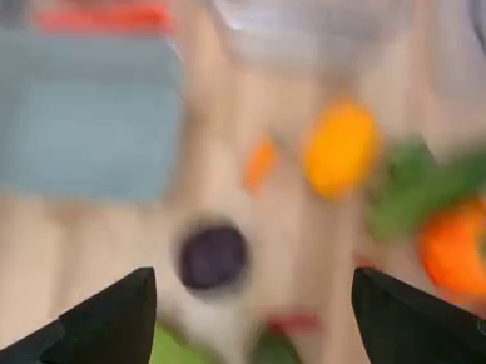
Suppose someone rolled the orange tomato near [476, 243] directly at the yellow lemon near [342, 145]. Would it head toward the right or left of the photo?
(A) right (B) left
B

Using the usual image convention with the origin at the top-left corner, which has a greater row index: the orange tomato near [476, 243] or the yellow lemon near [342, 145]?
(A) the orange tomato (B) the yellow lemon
A

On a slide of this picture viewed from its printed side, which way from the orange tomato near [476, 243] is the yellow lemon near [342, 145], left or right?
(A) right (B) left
B

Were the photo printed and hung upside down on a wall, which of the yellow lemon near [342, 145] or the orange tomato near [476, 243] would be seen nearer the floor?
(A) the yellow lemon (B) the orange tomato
A

